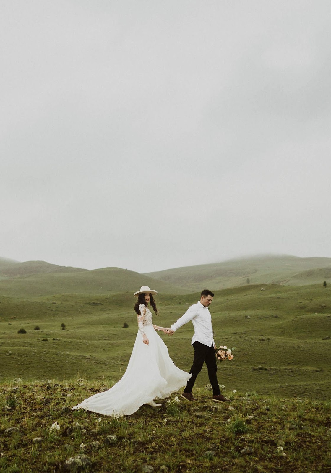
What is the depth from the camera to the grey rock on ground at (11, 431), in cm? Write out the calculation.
Edges: (4, 433), (18, 428)
True size across the line of sight ≈ 32.3 cm
Size in the image = √((18 - 4)² + (433 - 428)²) = 15 px
Focal length ≈ 350 px
Distance = focal length · true size / size in the image = 350 · 32.3 / 15 = 753.7 cm
